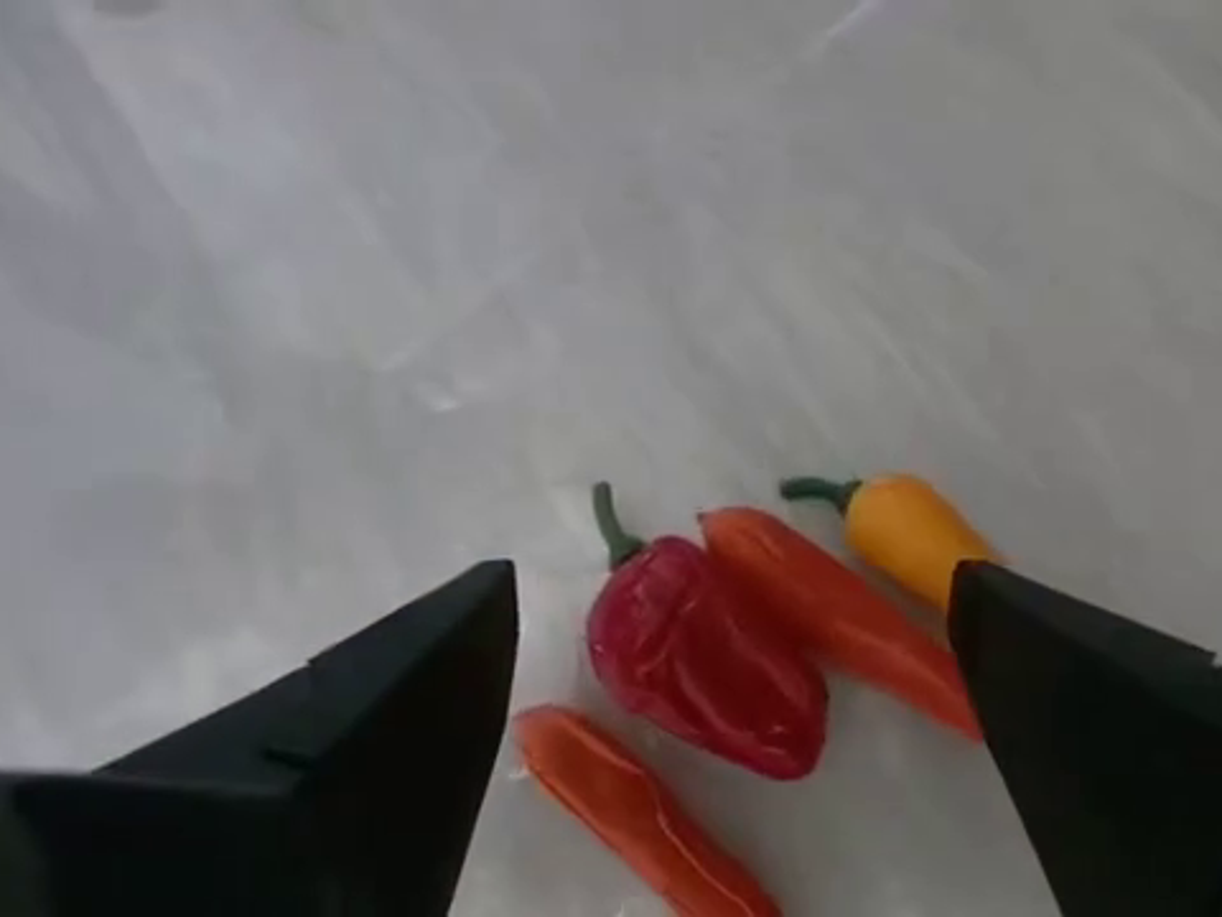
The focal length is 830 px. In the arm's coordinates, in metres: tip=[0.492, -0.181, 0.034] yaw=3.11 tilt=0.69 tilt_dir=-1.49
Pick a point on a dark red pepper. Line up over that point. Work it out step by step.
Dark red pepper: at (701, 661)
Going straight down, the gripper lands at: (745, 619)
Gap right in the picture ≈ -0.006 m
Gap up in the picture ≈ -0.005 m
Picture right, in the arm's axes = (cos(yaw), sin(yaw)) = (cos(3.11), sin(3.11)) = (-1.000, 0.032)
Picture up, in the arm's axes = (-sin(yaw), cos(yaw)) = (-0.032, -1.000)
Move = gap right × picture right + gap up × picture up = -0.006 × (-1.000, 0.032) + (-0.005) × (-0.032, -1.000) = (0.006, 0.005) m
Goal = tip + move = (0.492, -0.181) + (0.006, 0.005) = (0.498, -0.176) m
Distance to move = √(0.006² + 0.005²) = 0.008 m
Already lined up (within 0.02 m)? 0.008 < 0.02, so yes
